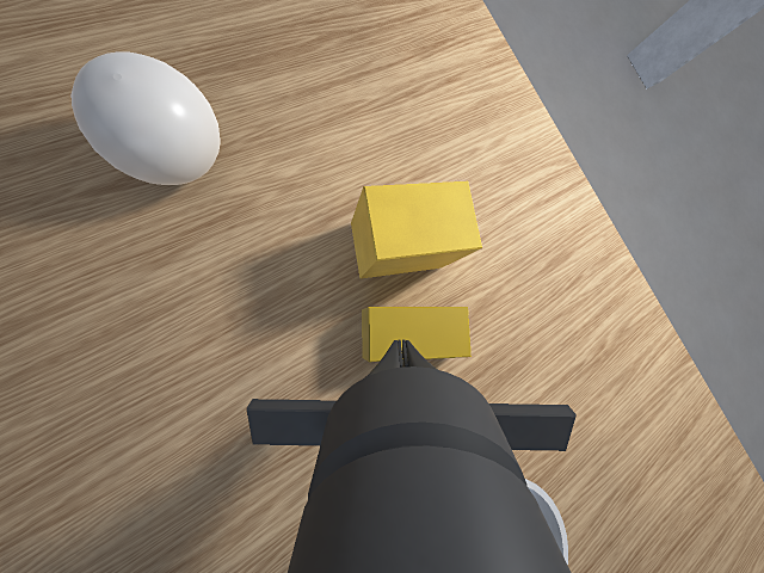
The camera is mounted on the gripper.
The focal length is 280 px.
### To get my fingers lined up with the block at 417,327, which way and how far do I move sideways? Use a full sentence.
With respect to the gripper tips, the lateral displacement of the block at 417,327 is 0.012 meters right.

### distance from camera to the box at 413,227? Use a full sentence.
The photo places the box at 413,227 at a depth of 0.167 meters.

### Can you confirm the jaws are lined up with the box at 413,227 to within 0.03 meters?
No

